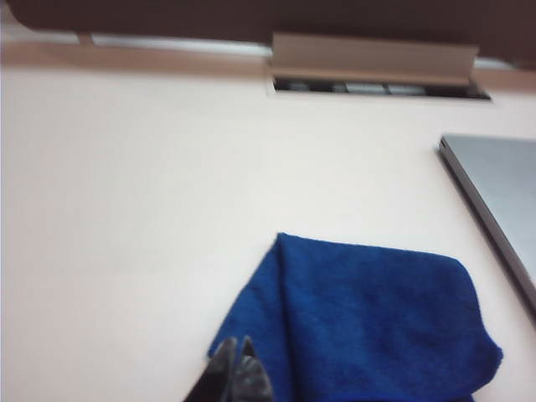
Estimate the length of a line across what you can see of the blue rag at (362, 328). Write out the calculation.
Physical span ≈ 20.6 cm
Edges: (229, 311), (497, 346)
Span in the image = √((497 − 229)² + (346 − 311)²) = 270 px
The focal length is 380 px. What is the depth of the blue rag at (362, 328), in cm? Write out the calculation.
Depth = focal length × physical span / span in the image = 380 × 20.6 / 270 = 29.0 cm
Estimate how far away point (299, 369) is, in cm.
26.5
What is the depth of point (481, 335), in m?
0.29
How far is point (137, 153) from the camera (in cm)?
45.5
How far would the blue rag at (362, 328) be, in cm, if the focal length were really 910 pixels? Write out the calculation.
Depth = focal length × physical span / span in the image = 910 × 20.6 / 270 = 69.4 cm
